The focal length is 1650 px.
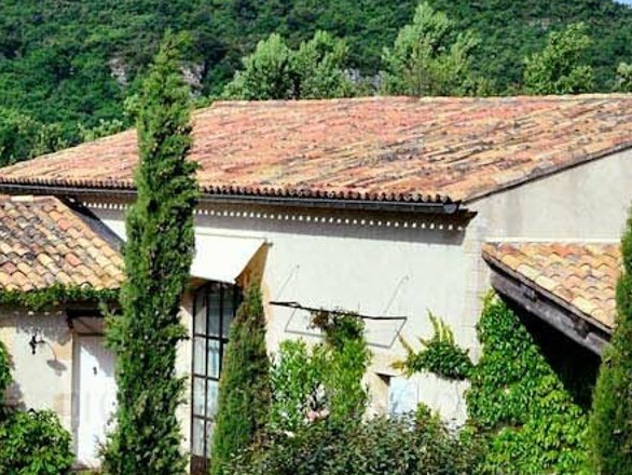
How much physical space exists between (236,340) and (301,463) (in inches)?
207

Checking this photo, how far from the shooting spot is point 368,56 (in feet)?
185

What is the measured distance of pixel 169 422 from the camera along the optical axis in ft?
52.5

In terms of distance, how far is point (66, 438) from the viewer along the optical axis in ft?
82.0

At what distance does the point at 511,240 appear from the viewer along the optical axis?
2060 cm

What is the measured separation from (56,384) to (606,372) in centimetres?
1135

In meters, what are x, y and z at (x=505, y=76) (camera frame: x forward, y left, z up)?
(53.35, -6.12, 5.22)

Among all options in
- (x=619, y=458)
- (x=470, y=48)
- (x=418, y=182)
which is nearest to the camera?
(x=619, y=458)

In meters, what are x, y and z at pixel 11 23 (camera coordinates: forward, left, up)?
(61.90, 11.51, 8.08)

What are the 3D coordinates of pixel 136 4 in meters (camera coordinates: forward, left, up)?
(63.41, 6.94, 8.98)

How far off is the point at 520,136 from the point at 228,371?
210 inches

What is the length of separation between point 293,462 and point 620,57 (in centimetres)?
4007

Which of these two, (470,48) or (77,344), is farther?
(470,48)

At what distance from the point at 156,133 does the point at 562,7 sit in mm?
47351

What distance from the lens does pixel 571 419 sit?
20.0m

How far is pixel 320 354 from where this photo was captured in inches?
901

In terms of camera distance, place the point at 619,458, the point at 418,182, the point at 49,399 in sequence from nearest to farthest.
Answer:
the point at 619,458 → the point at 418,182 → the point at 49,399

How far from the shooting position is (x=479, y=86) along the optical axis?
48.4 m

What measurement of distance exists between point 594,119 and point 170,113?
909 cm

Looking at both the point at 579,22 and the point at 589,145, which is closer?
the point at 589,145

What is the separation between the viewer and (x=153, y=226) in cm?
1591

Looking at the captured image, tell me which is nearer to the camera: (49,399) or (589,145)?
(589,145)

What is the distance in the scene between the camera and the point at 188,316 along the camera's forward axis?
89.8 ft
